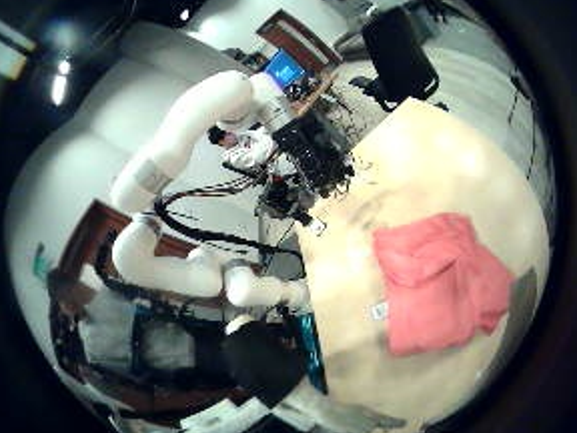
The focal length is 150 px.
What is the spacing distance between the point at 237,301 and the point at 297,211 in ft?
0.928

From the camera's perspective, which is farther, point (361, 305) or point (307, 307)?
point (307, 307)

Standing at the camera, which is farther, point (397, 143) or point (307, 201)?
point (397, 143)

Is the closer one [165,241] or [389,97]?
[389,97]

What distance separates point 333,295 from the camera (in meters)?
0.435

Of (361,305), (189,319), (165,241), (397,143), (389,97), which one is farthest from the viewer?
(165,241)

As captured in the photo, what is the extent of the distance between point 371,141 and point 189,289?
0.791 metres

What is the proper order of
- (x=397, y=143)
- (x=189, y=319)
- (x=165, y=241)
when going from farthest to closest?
(x=165, y=241), (x=189, y=319), (x=397, y=143)

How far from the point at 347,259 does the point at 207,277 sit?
404mm

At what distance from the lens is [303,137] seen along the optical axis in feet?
0.756

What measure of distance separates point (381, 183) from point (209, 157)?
2.243 meters

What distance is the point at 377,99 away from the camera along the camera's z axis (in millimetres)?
761

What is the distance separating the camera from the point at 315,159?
244mm

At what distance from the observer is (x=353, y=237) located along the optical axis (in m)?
0.462

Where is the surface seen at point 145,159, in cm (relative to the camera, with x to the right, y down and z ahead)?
(-19.2, -7.4, 14.1)

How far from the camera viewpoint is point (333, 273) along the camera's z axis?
1.531ft

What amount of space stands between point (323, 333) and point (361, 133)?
184.3cm

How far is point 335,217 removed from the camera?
21.51 inches

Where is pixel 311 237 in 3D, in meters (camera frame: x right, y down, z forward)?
(0.092, 0.084, 0.598)

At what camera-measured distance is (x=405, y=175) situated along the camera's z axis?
382mm

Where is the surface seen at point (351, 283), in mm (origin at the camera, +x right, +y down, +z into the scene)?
(185, 197, 409)

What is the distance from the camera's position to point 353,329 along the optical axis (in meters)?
0.342

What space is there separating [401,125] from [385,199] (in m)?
0.311
